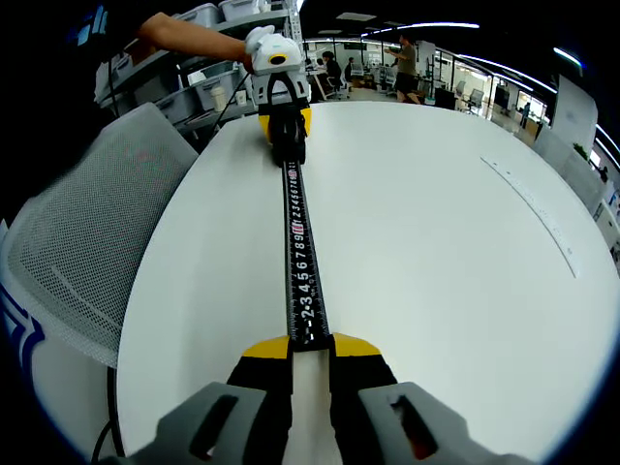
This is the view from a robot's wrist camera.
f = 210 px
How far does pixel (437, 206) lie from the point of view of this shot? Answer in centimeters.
19.9 centimeters
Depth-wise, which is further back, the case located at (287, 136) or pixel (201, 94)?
pixel (201, 94)
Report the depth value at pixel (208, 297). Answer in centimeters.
15.1 centimeters
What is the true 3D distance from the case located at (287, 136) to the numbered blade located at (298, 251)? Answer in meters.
0.174 meters
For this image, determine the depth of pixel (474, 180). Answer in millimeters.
233 millimeters
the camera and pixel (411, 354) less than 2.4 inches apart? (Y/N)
N
